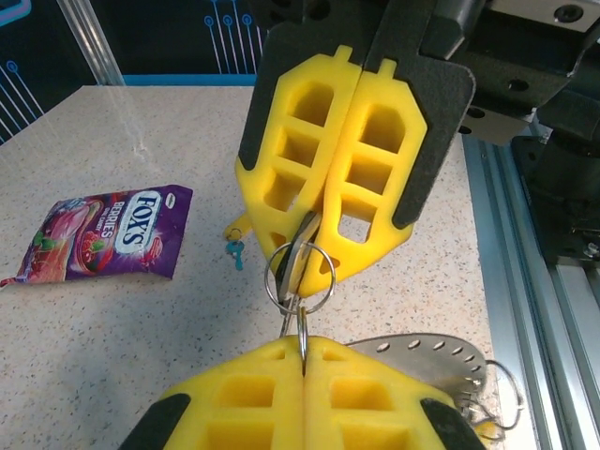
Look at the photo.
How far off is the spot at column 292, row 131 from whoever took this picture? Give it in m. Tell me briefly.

0.095 metres or so.

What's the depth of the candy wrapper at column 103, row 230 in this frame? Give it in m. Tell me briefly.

Somewhere near 0.368 metres.

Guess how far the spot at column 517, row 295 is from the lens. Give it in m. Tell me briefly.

The camera is 0.310 metres from the spot at column 517, row 295.

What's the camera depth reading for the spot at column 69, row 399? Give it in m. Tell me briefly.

Approximately 0.280 metres.

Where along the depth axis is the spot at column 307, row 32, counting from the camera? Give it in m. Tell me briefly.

The depth is 0.090 metres.

